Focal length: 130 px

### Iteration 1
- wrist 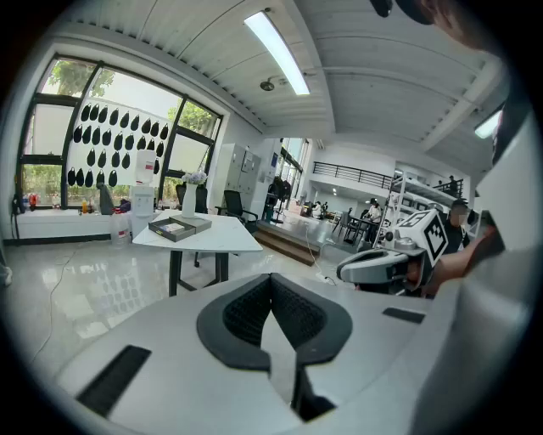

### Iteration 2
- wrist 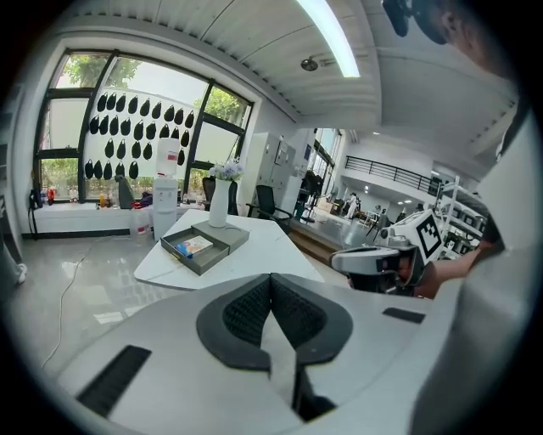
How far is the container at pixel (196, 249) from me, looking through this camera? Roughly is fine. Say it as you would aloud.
Forty-five centimetres
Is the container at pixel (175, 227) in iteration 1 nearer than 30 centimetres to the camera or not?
No
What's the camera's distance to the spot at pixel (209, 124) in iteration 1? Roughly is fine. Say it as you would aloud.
Two hundred thirty-three centimetres
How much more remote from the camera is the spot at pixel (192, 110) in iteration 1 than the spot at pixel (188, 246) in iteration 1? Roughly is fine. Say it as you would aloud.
One hundred thirty-three centimetres
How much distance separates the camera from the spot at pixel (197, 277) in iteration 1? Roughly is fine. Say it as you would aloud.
One hundred twenty-six centimetres
